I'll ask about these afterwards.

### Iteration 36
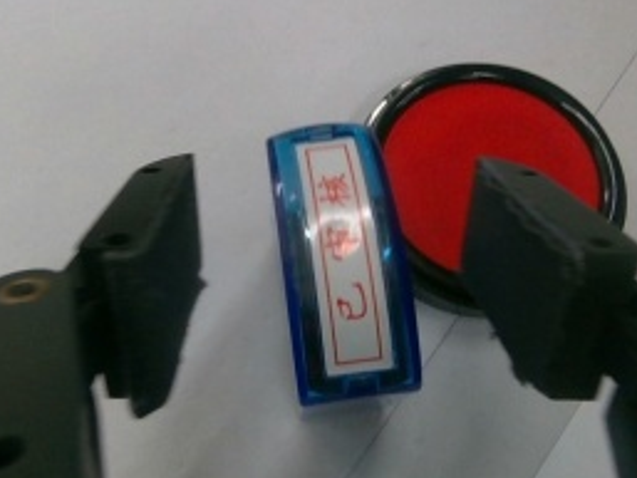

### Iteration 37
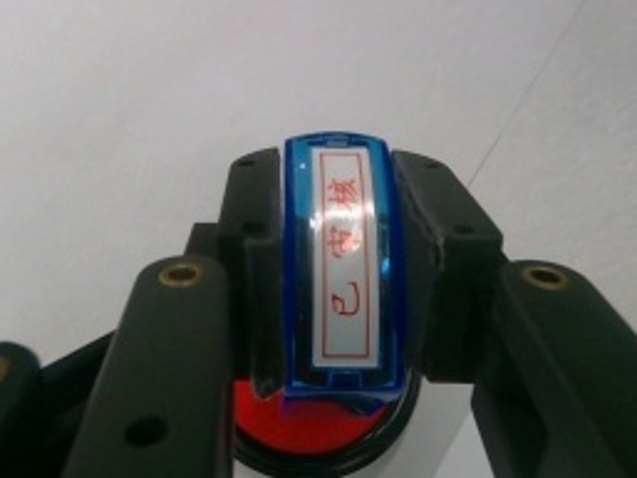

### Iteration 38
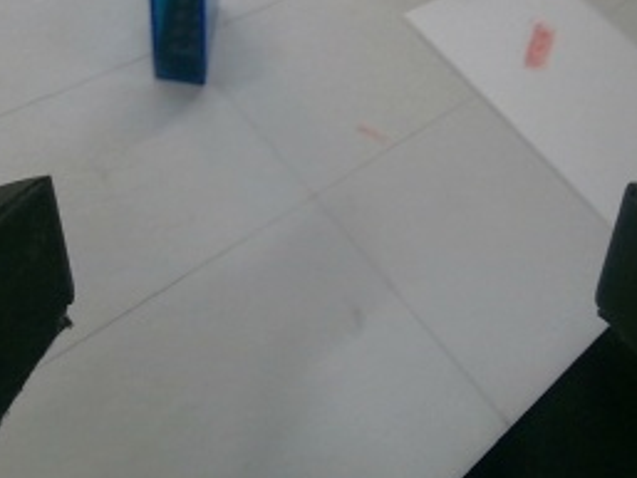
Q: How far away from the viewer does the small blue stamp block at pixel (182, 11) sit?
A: About 19.4 centimetres.
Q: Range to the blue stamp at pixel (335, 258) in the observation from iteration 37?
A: Depth: 9.7 centimetres.
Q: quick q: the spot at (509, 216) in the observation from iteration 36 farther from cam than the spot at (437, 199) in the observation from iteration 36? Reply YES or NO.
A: NO
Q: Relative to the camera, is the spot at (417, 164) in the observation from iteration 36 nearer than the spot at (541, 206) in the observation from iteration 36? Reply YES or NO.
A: NO
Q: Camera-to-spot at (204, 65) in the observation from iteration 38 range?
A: 21.4 centimetres, roughly.
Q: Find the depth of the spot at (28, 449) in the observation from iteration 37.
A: 5.9 centimetres, roughly.
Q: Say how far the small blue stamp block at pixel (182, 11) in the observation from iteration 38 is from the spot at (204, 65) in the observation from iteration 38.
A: Somewhere around 2.5 centimetres.
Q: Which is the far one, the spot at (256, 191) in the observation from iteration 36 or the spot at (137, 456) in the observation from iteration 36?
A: Farther: the spot at (256, 191) in the observation from iteration 36
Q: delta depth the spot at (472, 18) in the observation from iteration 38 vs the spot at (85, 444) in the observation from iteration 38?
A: Approximately 12.1 centimetres.
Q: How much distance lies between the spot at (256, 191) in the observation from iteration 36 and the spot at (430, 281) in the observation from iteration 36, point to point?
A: Just about 5.3 centimetres.
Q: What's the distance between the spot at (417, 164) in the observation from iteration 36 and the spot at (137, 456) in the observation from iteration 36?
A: roughly 10.0 centimetres
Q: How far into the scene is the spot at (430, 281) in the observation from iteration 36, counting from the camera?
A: It's about 12.9 centimetres away.
